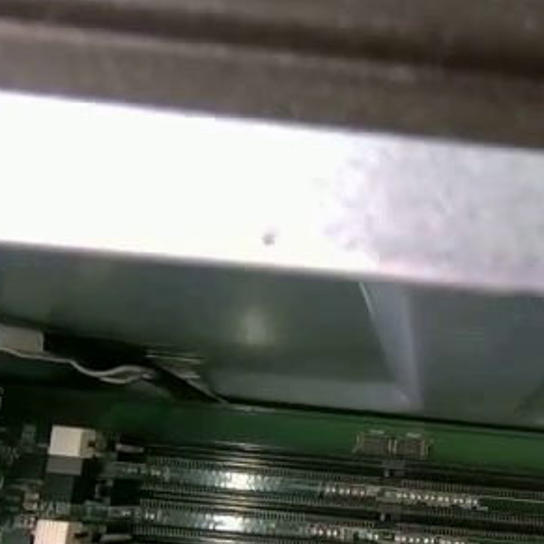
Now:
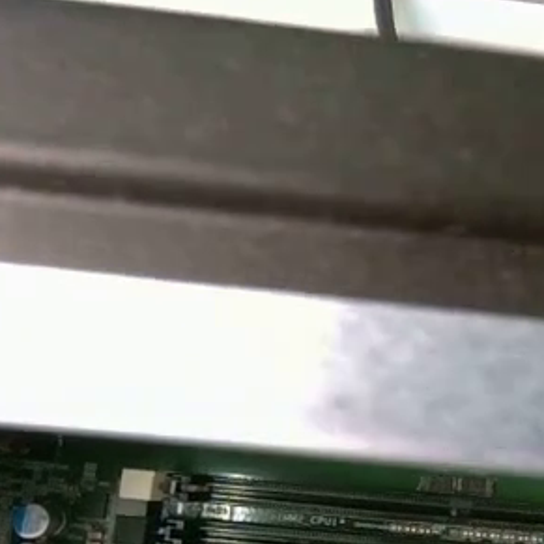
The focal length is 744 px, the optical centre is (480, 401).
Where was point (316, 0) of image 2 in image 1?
out of view
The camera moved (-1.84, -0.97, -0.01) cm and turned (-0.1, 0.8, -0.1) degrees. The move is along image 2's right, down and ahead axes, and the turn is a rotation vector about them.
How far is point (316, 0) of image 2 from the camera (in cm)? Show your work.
Same point in image 1: out of view, so can't triangulate
Depth ≈ 21.9 cm
